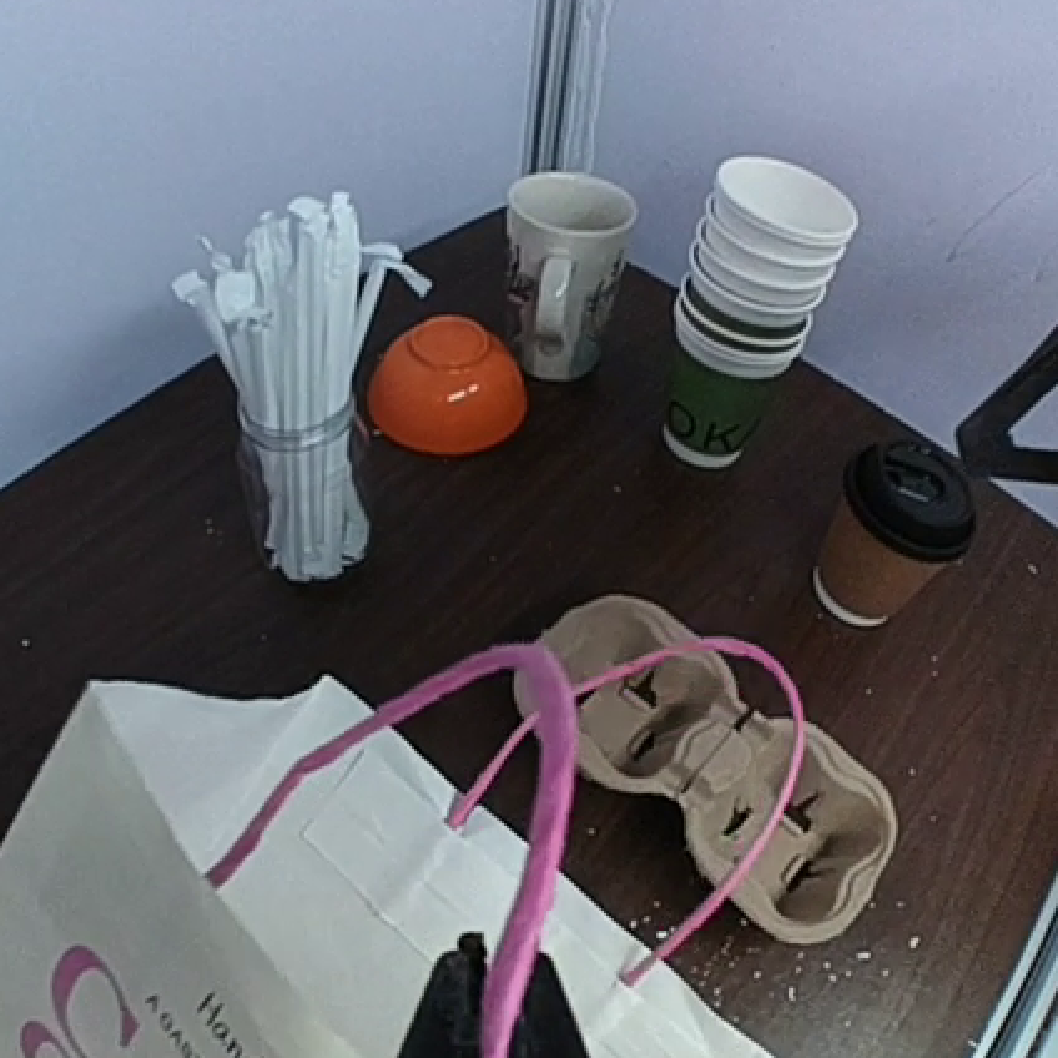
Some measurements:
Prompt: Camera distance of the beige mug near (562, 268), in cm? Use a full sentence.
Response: Along the camera's viewing axis, the beige mug near (562, 268) is 52.0 cm out.

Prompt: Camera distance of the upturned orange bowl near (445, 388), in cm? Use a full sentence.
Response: Along the camera's viewing axis, the upturned orange bowl near (445, 388) is 56.0 cm out.

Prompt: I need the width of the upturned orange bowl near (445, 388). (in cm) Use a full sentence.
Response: For the upturned orange bowl near (445, 388), the width is 10.9 cm.

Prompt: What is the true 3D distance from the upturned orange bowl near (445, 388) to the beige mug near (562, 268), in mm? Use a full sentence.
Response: The beige mug near (562, 268) lies at a distance from the upturned orange bowl near (445, 388) of about 113 mm.

